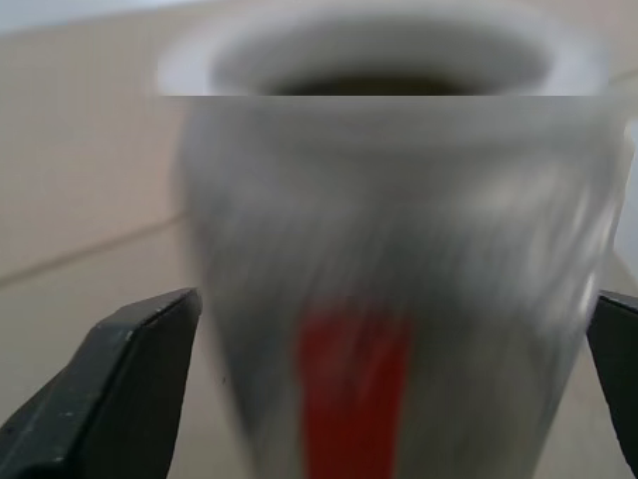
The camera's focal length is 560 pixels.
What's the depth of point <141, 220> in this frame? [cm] 22.5 centimeters
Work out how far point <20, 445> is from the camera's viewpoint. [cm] 6.0 centimeters
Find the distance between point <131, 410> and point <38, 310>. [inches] 5.3 inches
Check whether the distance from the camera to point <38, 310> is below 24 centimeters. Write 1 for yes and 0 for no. 1
